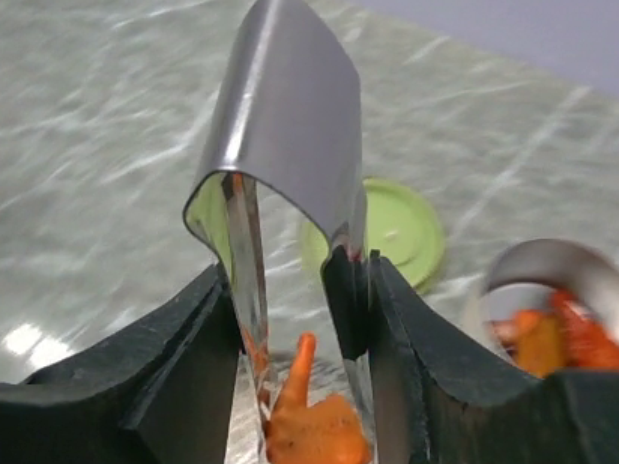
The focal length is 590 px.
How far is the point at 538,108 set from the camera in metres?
0.556

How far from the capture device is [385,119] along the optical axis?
0.542 metres

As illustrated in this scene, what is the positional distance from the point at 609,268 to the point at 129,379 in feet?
1.283

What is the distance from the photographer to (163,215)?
48.1cm

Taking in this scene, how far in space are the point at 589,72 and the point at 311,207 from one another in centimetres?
55.4

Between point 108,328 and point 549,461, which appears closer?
point 549,461

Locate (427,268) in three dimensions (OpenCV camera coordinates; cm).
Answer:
(8.9, 2.7, 44.7)

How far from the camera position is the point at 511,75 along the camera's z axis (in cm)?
57.9

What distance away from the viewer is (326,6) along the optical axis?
62.6cm

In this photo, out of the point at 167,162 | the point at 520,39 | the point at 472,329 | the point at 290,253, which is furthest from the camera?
the point at 520,39

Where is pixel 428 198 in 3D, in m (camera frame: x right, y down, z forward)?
(0.101, -0.028, 0.497)

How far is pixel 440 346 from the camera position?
8.9cm

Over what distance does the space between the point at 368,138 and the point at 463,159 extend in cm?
8.6

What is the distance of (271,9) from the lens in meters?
0.123

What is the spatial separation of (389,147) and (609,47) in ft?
0.767

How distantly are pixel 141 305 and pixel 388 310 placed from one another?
0.364 metres

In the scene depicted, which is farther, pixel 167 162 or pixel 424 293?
pixel 167 162

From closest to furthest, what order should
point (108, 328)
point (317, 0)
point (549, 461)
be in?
point (549, 461) → point (108, 328) → point (317, 0)

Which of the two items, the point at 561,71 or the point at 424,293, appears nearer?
the point at 424,293

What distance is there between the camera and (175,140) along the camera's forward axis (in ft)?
1.713

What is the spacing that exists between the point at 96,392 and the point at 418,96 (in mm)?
531

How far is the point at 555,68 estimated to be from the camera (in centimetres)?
58.1

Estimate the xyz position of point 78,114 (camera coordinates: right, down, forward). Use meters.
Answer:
(-0.209, -0.107, 0.535)
